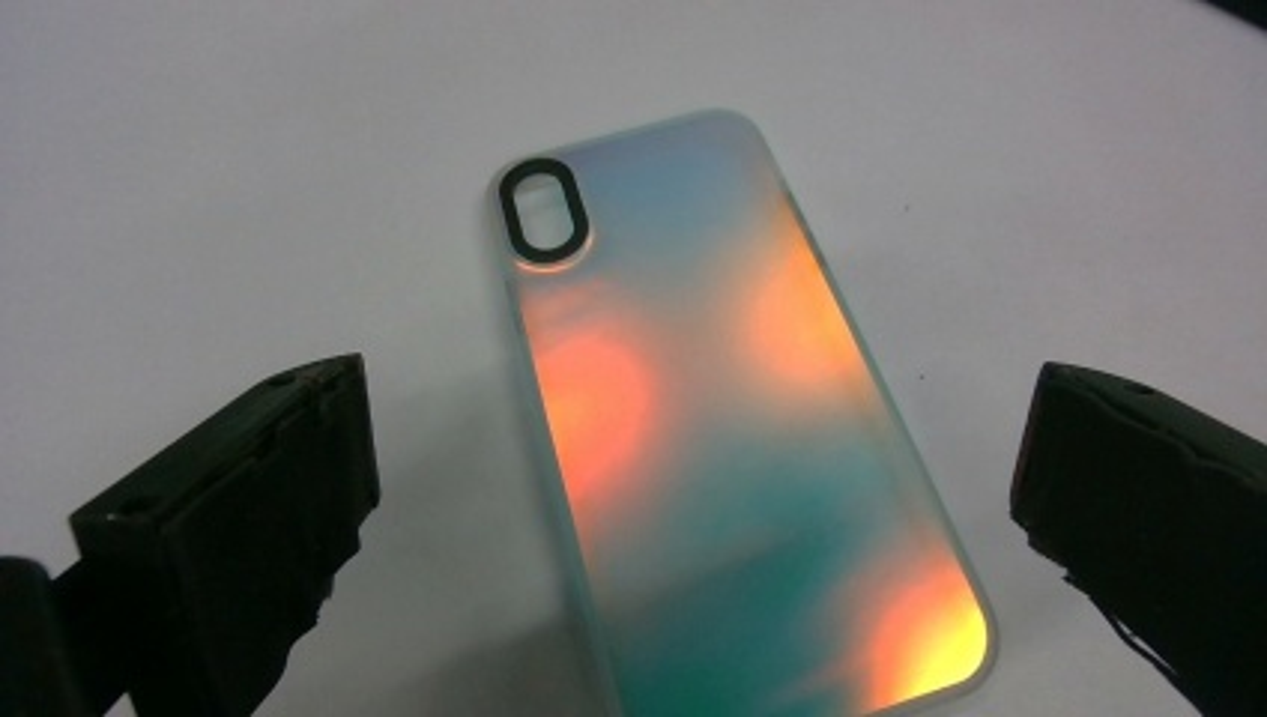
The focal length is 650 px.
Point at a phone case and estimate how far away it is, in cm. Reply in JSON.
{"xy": [781, 598], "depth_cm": 13.1}
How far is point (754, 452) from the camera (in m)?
0.144
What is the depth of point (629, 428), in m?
0.147
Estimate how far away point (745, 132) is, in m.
0.181
